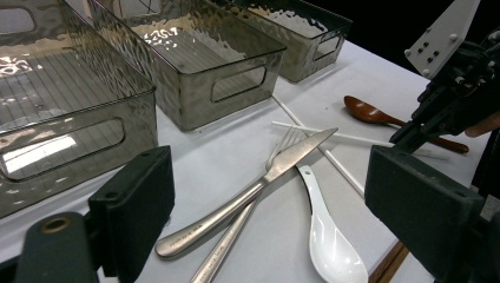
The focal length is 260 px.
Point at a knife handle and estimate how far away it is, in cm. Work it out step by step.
Location: (173, 244)
Edges: (157, 254), (261, 190)
Span in the image = √((261 − 157)² + (254 − 190)²) = 122 px
Physical span ≈ 10.3 cm
Depth = focal length × physical span ÷ span in the image = 260 × 10.3 ÷ 122 = 22.0 cm
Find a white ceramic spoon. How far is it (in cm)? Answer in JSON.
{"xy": [337, 262], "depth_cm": 20.1}
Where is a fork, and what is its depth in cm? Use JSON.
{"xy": [221, 248], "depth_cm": 20.6}
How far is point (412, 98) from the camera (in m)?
0.442
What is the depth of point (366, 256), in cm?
22.5
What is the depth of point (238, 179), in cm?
26.1
